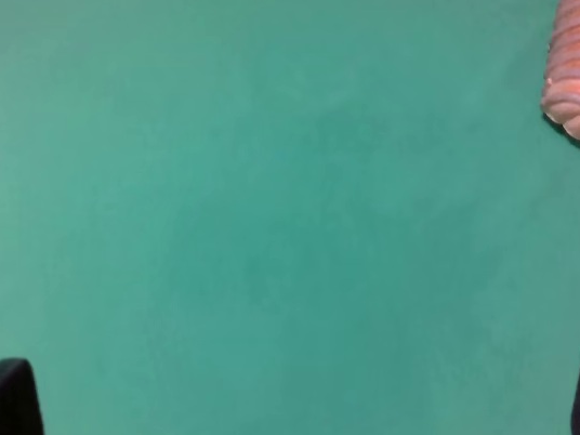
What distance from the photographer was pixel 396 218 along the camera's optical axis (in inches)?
15.82

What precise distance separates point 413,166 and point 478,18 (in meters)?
0.143

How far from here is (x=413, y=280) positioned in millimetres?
379

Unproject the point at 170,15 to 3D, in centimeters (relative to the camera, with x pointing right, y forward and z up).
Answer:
(-9.0, 49.9, 15.2)

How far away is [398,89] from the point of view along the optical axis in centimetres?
45.6

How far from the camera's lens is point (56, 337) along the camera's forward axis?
365 millimetres

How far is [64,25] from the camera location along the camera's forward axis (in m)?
0.495

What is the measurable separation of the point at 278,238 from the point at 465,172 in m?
0.126

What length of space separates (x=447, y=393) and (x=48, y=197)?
26.6 centimetres

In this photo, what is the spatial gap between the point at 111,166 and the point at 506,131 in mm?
257

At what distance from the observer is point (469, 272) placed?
0.382 meters

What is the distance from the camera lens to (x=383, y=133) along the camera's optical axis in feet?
1.429

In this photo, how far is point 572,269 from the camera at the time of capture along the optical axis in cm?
38.1

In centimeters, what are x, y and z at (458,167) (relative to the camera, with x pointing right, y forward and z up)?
(10.6, 42.0, 3.2)

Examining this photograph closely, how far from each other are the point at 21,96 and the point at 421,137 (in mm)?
276

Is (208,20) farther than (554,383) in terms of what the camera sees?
Yes

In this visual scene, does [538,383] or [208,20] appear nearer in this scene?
[538,383]

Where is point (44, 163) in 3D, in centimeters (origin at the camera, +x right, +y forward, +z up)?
(-15.9, 42.8, 3.5)

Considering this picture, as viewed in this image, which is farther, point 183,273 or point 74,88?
point 74,88

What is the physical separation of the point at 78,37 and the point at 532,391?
0.387 metres

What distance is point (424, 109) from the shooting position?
0.446 m
